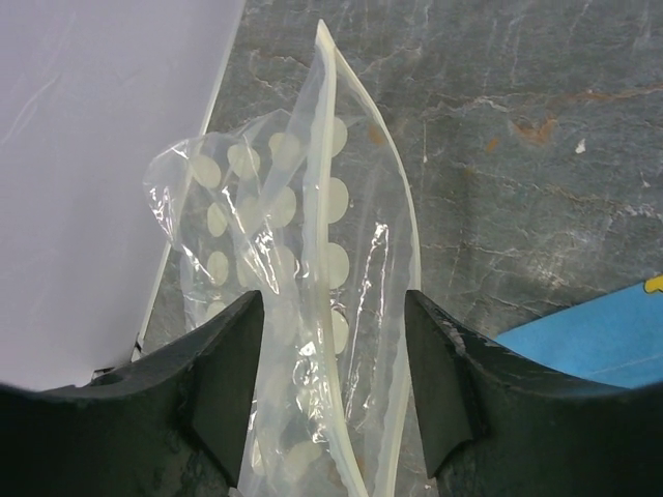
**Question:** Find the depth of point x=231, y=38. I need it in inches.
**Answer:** 13.1 in

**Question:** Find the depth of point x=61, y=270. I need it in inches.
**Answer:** 16.3 in

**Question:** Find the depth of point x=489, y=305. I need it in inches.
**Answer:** 7.5 in

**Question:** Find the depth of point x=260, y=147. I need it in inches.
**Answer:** 11.9 in

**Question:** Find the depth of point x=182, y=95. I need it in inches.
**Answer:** 16.0 in

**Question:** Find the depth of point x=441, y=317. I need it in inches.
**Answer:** 4.5 in

